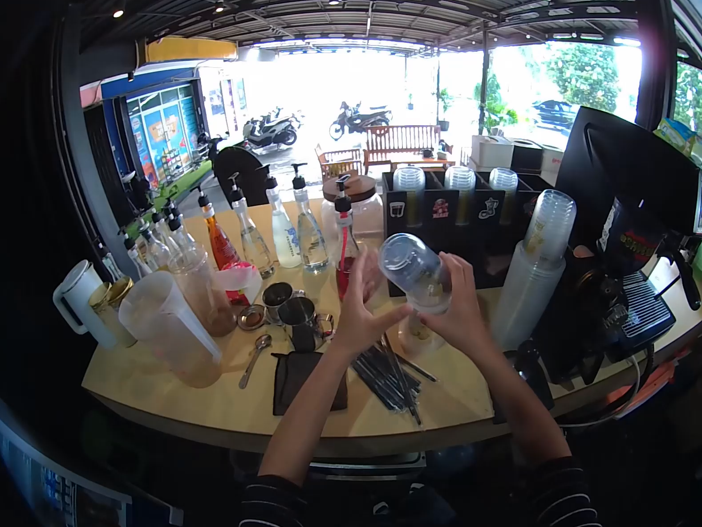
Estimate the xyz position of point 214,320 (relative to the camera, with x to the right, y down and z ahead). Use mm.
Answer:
(-330, 132, 590)

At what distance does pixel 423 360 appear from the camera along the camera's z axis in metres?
0.479

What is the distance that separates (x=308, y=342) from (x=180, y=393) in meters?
0.312

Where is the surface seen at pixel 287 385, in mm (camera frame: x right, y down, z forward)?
(-121, 220, 457)

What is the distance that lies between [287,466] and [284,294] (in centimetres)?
37.2

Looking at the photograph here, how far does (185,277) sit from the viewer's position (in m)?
0.492

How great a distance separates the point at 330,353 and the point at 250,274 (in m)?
0.375

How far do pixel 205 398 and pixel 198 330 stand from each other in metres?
0.178

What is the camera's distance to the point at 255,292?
65.1 centimetres

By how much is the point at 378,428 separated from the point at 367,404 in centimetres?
4.9

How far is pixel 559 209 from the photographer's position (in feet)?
1.004

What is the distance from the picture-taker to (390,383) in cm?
44.0

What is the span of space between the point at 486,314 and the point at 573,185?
1.254 feet

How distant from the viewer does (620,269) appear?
261 millimetres

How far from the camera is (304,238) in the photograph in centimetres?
65.1

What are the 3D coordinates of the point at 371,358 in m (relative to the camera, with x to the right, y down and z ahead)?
(0.035, 0.175, 0.483)

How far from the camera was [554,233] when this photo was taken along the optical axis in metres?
0.317

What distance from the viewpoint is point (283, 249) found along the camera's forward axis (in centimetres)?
69.7
